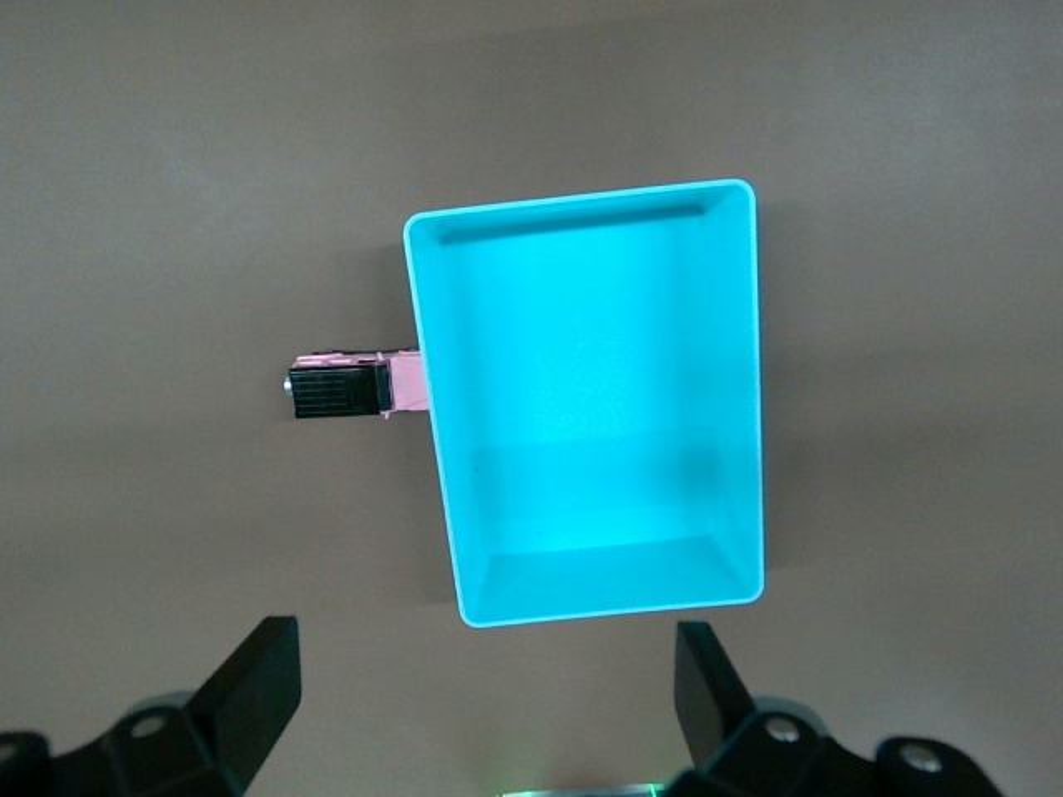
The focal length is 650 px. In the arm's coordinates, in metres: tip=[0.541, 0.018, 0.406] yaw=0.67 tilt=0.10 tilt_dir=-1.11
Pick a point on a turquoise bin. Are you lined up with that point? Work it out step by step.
Turquoise bin: pixel (588, 319)
Going straight down, the gripper lands at: (527, 372)
Offset right in the image ≈ 0.052 m
Offset up in the image ≈ 0.045 m
Image right, in the arm's axes = (cos(yaw), sin(yaw)) = (cos(0.67), sin(0.67)) = (0.784, 0.621)
Image up, in the arm's axes = (-sin(yaw), cos(yaw)) = (-0.621, 0.784)
Move = offset right · image right + offset up · image up = 0.052 · (0.784, 0.621) + 0.045 · (-0.621, 0.784) = (0.013, 0.068) m
New position = tip + move = (0.541, 0.018) + (0.013, 0.068) = (0.554, 0.086) m
Distance to move = √(0.013² + 0.068²) = 0.069 m
Lined up (within 0.02 m)? 0.069 ≥ 0.02, so no
